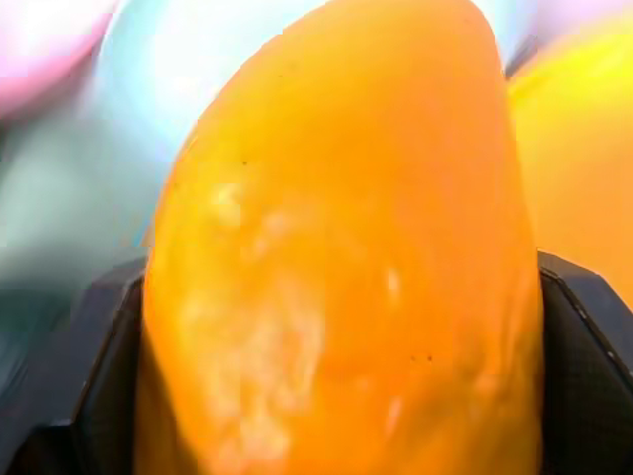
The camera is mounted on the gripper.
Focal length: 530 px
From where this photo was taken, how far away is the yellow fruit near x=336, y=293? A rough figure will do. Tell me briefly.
The camera sees the yellow fruit near x=336, y=293 at a depth of 6cm.
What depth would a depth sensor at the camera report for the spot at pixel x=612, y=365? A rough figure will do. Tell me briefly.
The z-distance from the camera to the spot at pixel x=612, y=365 is 6cm.
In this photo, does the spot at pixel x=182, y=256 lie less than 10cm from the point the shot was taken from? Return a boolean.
true
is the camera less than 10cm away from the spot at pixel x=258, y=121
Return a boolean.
true
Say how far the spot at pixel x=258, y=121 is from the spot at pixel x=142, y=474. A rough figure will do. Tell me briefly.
The distance from the spot at pixel x=258, y=121 to the spot at pixel x=142, y=474 is 5cm.
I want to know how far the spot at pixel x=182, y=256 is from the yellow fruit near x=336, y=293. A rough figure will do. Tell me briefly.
The distance of the spot at pixel x=182, y=256 from the yellow fruit near x=336, y=293 is about 2cm.
